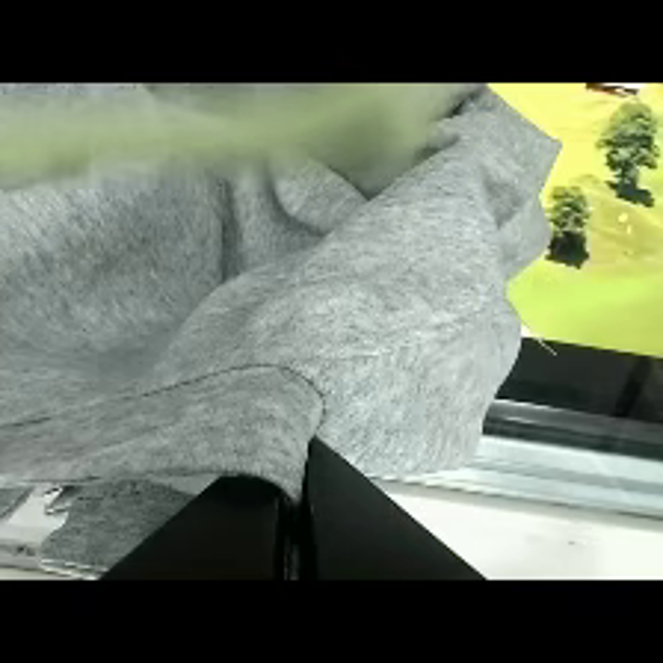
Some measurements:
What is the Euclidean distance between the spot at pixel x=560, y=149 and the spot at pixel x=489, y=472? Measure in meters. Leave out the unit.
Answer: 0.192
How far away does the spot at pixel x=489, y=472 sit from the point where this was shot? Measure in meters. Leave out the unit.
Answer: 0.423
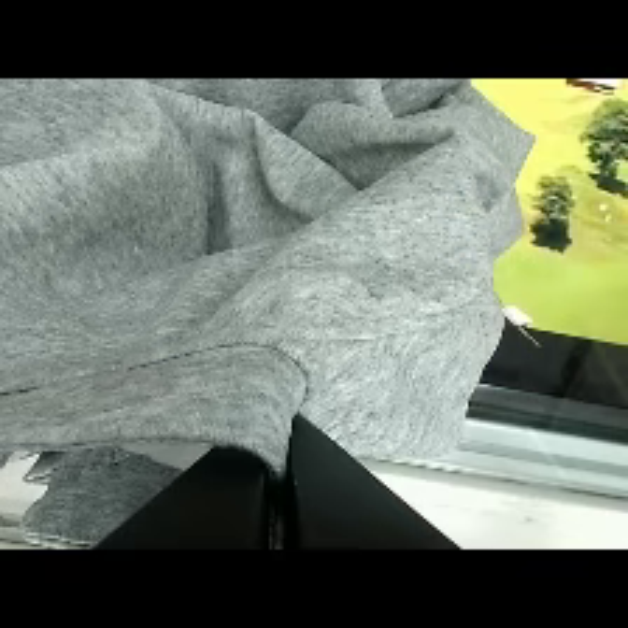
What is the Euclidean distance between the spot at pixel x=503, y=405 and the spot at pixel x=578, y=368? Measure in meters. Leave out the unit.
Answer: 0.050
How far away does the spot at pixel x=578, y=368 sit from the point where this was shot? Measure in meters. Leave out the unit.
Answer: 0.400
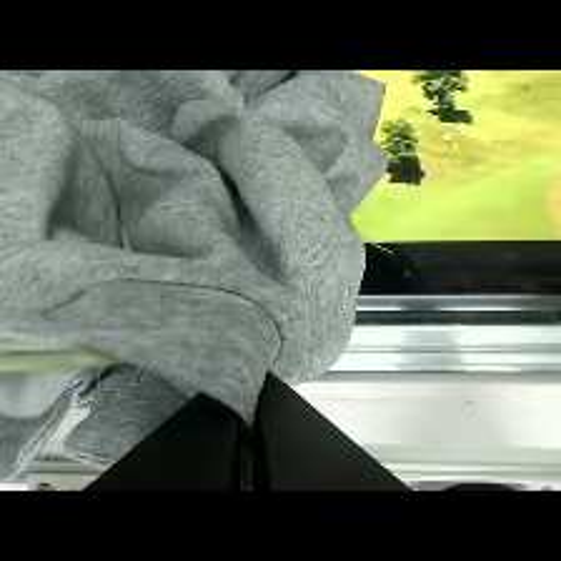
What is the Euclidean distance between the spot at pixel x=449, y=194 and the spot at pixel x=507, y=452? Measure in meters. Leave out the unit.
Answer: 0.217
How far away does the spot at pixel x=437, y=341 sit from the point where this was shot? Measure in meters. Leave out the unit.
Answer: 0.436
